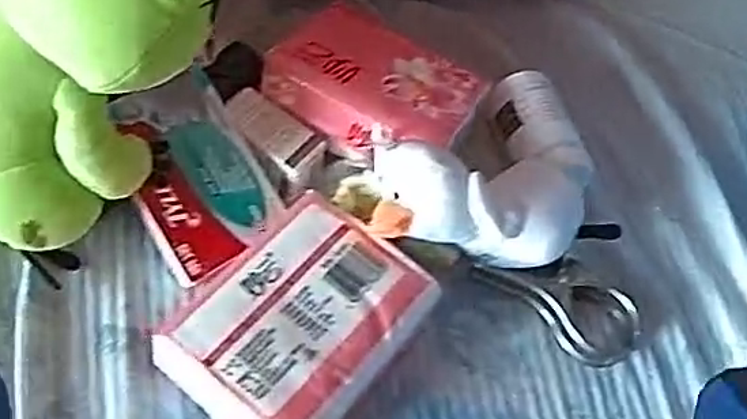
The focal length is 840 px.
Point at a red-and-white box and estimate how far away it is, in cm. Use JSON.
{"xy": [298, 346], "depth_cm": 37.9}
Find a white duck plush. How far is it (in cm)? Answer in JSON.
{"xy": [480, 196], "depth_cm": 41.8}
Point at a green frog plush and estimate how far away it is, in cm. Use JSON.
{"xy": [61, 53], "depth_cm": 36.3}
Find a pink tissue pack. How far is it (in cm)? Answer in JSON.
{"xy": [373, 74], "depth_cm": 49.1}
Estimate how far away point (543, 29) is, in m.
0.626
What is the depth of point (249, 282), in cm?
39.5
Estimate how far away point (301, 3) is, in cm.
58.5
